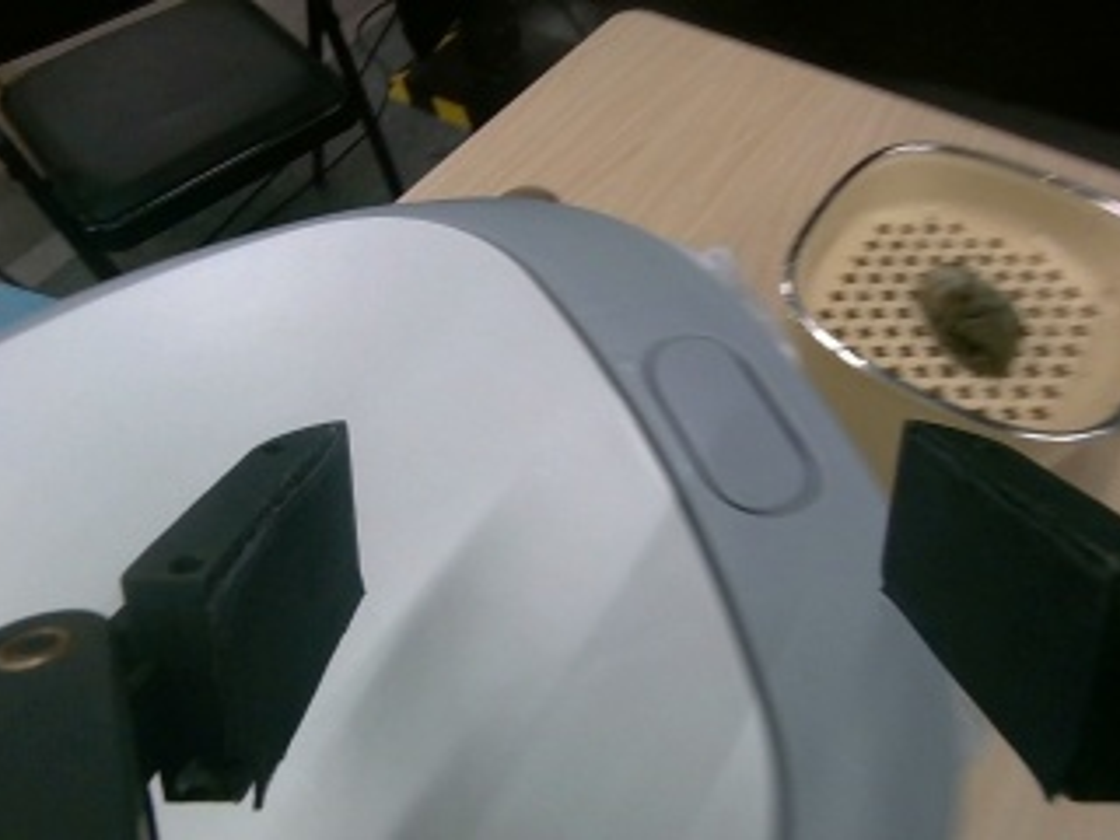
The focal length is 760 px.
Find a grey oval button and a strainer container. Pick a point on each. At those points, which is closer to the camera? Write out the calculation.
Grey oval button: pixel (750, 453), depth ≈ 14.3 cm
Strainer container: pixel (936, 204), depth ≈ 36.5 cm
Depths: 14.3 < 36.5
Answer: grey oval button
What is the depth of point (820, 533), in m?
0.135
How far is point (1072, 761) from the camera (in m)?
0.068
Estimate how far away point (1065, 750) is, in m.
0.069
